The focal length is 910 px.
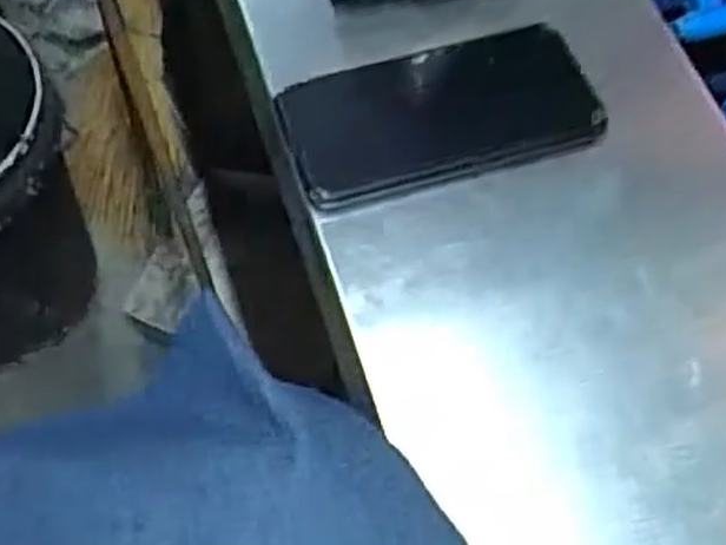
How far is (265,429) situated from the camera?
340mm

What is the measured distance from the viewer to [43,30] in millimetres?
1474

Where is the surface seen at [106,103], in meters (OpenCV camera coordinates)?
(-0.370, -0.244, 1.309)

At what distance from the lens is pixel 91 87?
4.300 ft

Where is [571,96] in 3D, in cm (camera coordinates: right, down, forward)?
(11.0, -9.3, 50.5)

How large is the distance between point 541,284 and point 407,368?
8.0cm

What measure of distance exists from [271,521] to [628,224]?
0.851ft

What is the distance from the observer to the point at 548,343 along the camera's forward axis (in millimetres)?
439

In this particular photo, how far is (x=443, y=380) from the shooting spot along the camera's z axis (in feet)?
1.40

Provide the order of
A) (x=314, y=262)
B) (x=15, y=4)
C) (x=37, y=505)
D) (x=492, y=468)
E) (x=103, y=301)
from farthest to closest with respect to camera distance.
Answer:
(x=15, y=4) → (x=103, y=301) → (x=314, y=262) → (x=492, y=468) → (x=37, y=505)

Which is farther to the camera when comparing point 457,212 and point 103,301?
point 103,301

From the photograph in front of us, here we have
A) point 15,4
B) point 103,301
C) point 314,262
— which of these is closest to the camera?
point 314,262

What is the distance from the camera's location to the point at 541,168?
493mm

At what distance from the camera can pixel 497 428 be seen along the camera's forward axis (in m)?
0.42

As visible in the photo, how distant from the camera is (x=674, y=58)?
0.55 meters

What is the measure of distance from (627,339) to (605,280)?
3.2 centimetres

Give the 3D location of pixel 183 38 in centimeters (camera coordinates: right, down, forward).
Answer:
(-25.6, -33.2, 130.2)

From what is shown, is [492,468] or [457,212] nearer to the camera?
[492,468]

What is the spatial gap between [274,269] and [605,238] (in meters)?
0.84

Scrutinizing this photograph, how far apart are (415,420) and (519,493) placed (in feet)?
0.18

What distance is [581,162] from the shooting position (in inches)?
19.54

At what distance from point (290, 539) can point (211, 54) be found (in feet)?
3.60

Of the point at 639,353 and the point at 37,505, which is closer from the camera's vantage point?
the point at 37,505
